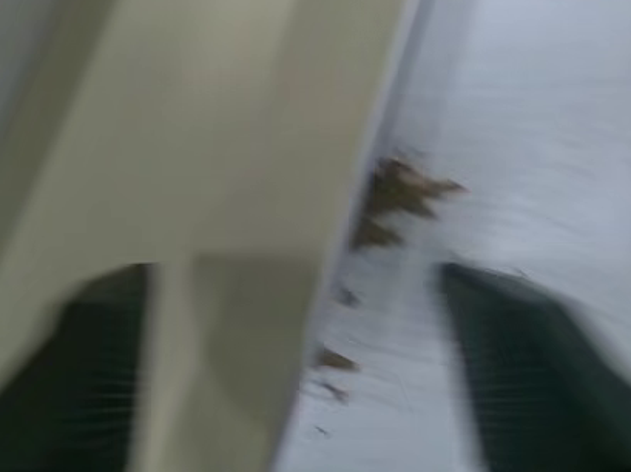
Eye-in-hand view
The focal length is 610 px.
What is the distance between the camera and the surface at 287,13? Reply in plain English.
Judging by eye, the surface at 287,13 is 4.7 inches from the camera.

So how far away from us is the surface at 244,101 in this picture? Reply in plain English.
In camera coordinates, the surface at 244,101 has a depth of 4.6 inches.

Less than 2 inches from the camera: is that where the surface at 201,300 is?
No.

